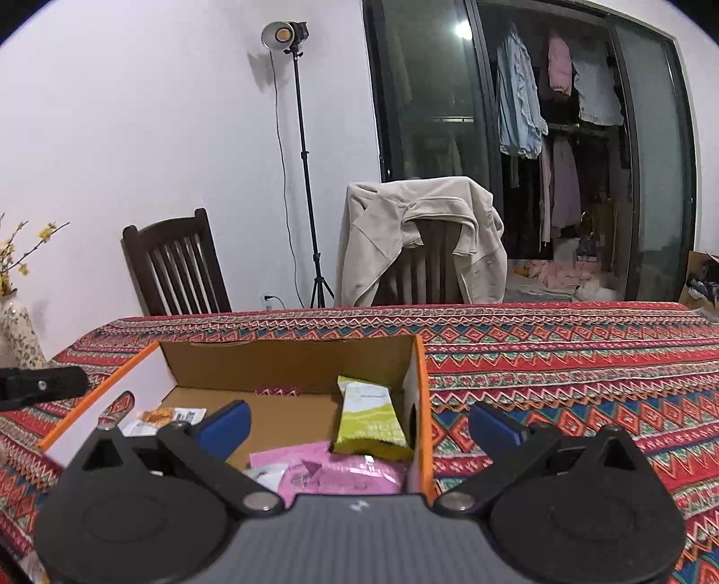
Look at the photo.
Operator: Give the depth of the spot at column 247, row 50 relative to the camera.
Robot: 1.23 metres.
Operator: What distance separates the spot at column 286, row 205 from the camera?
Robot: 1.67 metres.
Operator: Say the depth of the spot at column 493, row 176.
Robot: 1.66 metres.
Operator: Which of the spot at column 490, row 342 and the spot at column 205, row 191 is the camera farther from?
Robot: The spot at column 205, row 191.
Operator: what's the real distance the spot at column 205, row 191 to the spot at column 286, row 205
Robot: 0.62 metres.
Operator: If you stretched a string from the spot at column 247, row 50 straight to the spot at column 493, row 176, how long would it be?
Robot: 1.53 metres.
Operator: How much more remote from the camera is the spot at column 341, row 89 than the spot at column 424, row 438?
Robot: 1.30 metres.
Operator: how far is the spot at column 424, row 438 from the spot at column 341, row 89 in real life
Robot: 1.88 metres.
